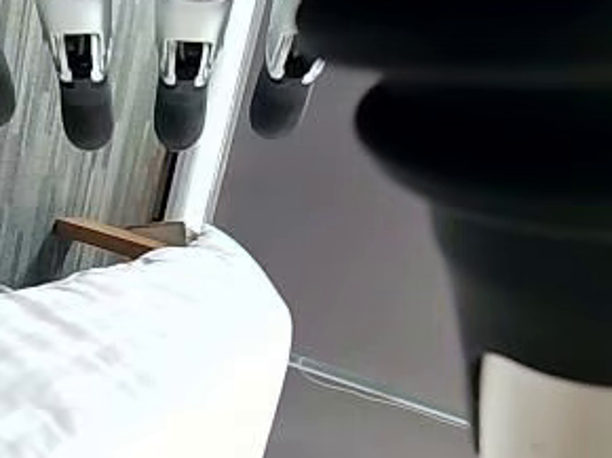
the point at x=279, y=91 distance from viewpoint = 16 centimeters
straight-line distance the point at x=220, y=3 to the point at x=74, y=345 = 53 centimeters
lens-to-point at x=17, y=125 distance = 115 centimeters
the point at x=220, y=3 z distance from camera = 14 centimeters
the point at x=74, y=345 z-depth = 60 centimeters
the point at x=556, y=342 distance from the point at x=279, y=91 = 9 centimeters
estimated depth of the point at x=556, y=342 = 9 centimeters
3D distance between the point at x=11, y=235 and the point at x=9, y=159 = 15 centimeters
